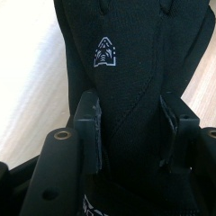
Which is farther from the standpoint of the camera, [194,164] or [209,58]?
[209,58]

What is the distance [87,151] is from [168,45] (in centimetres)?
6.6

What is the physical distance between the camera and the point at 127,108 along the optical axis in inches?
3.57

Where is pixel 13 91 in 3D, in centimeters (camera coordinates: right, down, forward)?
(-8.4, -1.5, 17.6)

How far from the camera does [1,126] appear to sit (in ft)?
0.556

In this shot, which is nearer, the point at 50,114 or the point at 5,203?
the point at 5,203

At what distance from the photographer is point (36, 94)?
179 millimetres

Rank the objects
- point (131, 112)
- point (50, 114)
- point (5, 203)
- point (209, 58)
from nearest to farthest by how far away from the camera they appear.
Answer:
point (5, 203)
point (131, 112)
point (50, 114)
point (209, 58)

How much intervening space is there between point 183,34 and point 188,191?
77 millimetres

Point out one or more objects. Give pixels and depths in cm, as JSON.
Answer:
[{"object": "black glove", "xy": [135, 67], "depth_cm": 9.1}]

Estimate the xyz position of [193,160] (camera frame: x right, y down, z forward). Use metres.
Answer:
(0.034, 0.021, 0.077)

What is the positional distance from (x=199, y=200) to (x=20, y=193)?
63mm

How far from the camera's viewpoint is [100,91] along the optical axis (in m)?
0.094

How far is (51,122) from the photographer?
177mm

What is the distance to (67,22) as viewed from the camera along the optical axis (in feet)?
0.348

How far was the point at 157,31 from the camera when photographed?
92 millimetres

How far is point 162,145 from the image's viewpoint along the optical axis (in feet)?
0.299

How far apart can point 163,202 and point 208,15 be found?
4.04 inches
